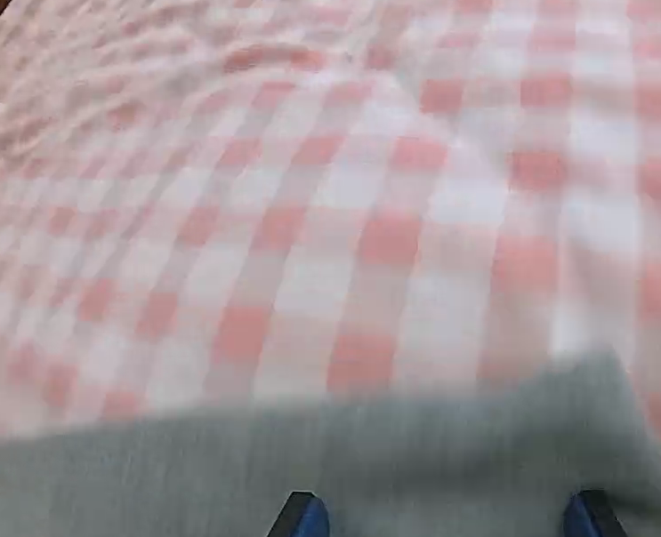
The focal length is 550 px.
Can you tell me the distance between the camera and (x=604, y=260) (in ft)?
0.397

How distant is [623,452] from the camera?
87 mm

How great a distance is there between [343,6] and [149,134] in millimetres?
112

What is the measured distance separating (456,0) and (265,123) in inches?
3.98

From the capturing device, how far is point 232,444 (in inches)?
4.80

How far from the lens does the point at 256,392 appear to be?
5.57 inches

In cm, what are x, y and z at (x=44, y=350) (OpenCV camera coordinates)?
(-11.7, 2.7, 19.9)

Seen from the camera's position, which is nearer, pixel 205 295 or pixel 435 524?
pixel 435 524

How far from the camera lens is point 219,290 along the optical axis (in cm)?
16.8

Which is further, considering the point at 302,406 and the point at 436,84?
the point at 436,84

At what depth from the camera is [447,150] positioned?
0.543ft

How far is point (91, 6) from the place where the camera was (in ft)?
1.531

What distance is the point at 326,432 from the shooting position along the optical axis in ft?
0.368

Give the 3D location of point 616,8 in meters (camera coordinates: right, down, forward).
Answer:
(0.105, -0.110, 0.180)

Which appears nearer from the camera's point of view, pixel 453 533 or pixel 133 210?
pixel 453 533

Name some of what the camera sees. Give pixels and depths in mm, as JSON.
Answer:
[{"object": "pants", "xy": [447, 477], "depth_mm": 98}]

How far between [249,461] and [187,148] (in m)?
0.154

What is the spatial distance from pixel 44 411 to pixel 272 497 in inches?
4.66
